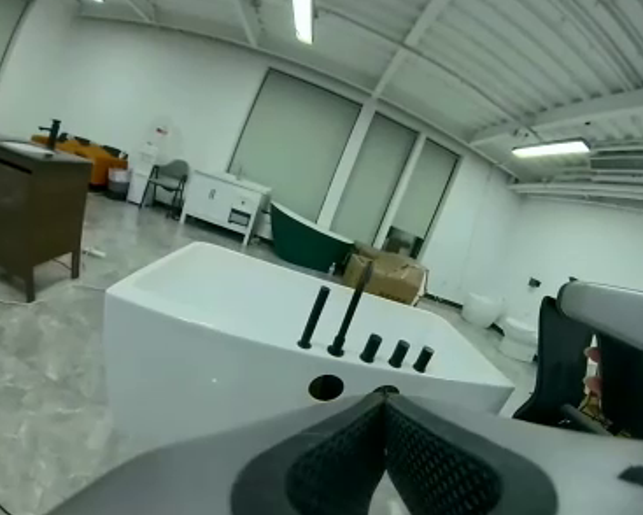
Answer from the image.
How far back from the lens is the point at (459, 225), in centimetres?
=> Close to 414 cm.
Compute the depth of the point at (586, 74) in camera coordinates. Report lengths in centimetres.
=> Roughly 130 cm.
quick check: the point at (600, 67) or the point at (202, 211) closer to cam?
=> The point at (600, 67) is nearer the lens.
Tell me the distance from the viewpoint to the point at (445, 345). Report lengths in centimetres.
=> About 132 cm.
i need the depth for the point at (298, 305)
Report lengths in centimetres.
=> It's roughly 142 cm from the lens.
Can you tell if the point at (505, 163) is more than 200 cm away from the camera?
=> yes
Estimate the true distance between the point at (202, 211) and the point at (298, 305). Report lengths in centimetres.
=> They're about 281 cm apart.
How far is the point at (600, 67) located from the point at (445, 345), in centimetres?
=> Best guess: 259 cm.
